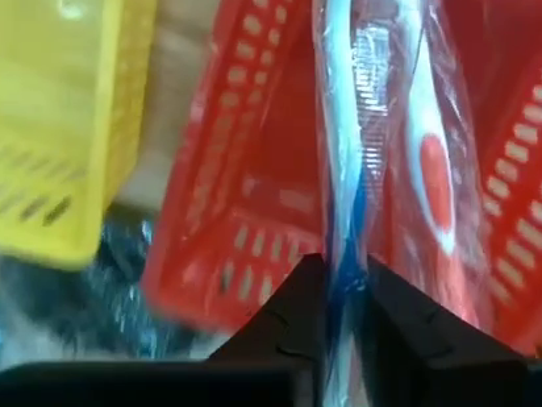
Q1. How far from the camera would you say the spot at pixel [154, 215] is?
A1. 17.7 centimeters

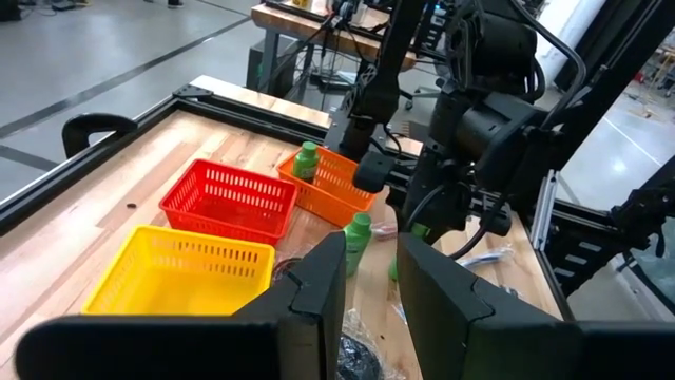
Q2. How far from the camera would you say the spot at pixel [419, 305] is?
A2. 8.3 centimeters

